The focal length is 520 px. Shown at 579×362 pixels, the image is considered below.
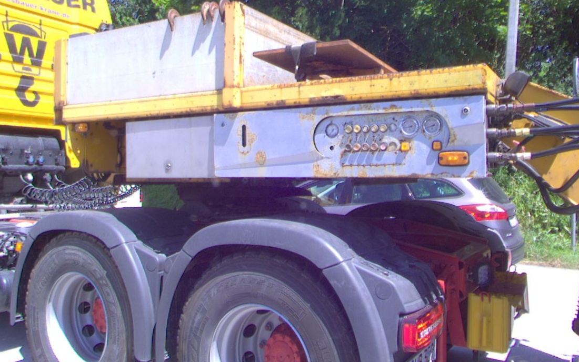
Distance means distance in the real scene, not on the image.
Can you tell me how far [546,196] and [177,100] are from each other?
1.71 m

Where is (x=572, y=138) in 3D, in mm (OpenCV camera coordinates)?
(1079, -156, 1975)

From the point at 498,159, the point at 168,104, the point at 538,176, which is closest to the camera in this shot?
the point at 498,159

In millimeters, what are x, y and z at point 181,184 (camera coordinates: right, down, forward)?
(-601, 19, 2881)

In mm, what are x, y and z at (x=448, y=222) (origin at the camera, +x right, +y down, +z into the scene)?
(1145, 283, 3743)

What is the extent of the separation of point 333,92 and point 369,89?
157 mm

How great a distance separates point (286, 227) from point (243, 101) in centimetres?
189

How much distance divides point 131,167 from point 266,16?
59.7 inches

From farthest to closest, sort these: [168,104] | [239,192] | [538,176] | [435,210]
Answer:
[435,210] → [239,192] → [168,104] → [538,176]

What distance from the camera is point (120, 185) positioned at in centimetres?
366

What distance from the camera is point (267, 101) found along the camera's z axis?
231 cm

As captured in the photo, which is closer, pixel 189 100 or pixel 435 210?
pixel 189 100

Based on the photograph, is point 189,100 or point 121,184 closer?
point 189,100

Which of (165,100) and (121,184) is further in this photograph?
(121,184)

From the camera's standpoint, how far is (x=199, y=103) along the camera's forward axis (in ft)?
8.12

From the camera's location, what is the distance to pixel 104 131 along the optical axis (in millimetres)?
3230

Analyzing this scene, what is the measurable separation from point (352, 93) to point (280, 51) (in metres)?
0.67

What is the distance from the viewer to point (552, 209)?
1.98 m

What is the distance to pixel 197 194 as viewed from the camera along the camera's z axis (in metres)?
3.16

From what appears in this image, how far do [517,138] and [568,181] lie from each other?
17.7 inches

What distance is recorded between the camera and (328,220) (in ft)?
15.7

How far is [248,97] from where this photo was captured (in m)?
2.32

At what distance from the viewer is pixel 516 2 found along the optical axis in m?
2.25
